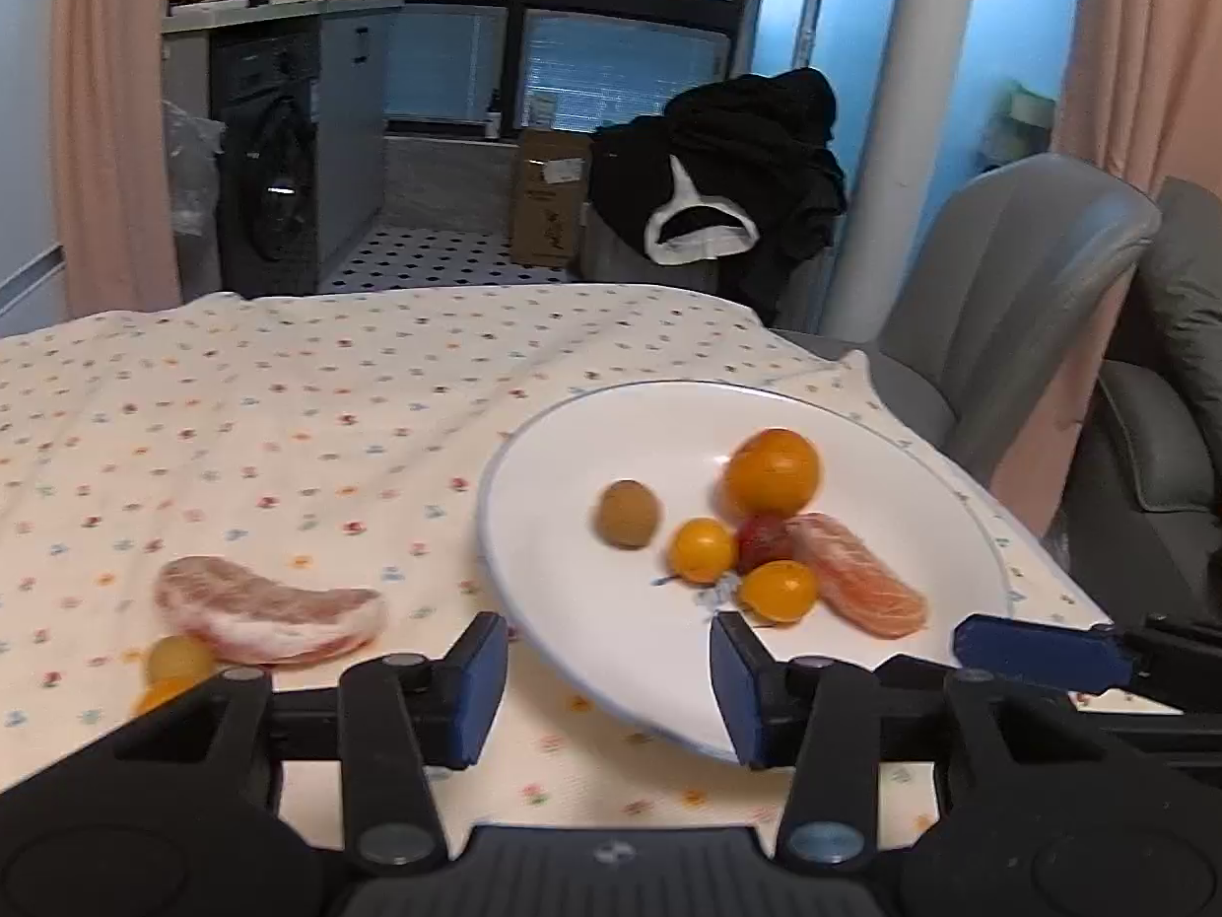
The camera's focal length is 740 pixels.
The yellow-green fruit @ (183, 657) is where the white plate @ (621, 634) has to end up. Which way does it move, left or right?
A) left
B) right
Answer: A
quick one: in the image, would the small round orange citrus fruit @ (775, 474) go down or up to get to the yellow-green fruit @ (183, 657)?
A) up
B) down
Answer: B
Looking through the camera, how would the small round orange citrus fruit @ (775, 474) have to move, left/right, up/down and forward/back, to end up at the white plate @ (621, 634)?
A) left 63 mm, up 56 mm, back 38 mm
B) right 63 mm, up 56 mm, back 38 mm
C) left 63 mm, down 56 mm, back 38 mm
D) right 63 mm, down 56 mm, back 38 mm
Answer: C
